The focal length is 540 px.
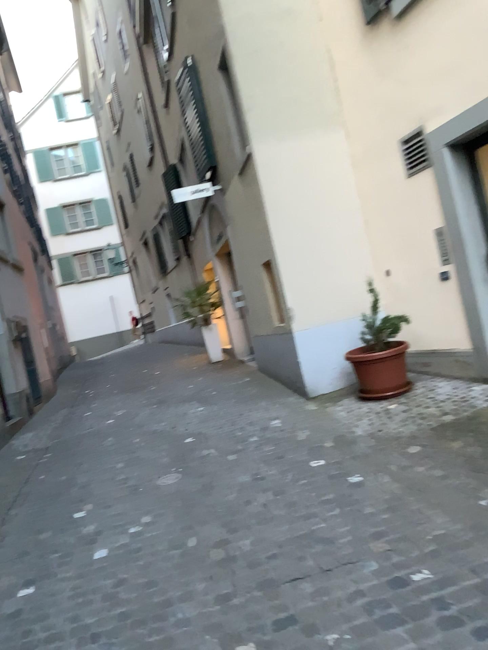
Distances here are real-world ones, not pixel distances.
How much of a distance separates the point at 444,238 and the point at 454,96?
1.15 meters

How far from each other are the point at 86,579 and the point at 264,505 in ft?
3.49

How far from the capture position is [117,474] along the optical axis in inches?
172

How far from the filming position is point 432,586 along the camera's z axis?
219cm

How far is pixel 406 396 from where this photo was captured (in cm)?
477

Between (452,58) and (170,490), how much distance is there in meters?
3.99

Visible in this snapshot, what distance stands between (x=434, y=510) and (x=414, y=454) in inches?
30.9

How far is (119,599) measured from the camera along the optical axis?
253 centimetres

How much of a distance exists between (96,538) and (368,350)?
2.85m

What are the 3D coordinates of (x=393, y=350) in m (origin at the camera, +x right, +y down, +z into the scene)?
(1.37, 0.29, 4.89)

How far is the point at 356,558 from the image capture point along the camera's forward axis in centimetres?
248

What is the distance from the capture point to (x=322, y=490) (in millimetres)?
3295

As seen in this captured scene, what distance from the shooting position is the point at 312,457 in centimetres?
389

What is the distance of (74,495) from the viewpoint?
409 centimetres

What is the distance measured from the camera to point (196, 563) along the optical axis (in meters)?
2.72

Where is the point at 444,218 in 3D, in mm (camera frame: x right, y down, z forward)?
(1716, -846, 4594)

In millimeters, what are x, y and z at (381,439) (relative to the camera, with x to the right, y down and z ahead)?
(1014, 890, 3963)
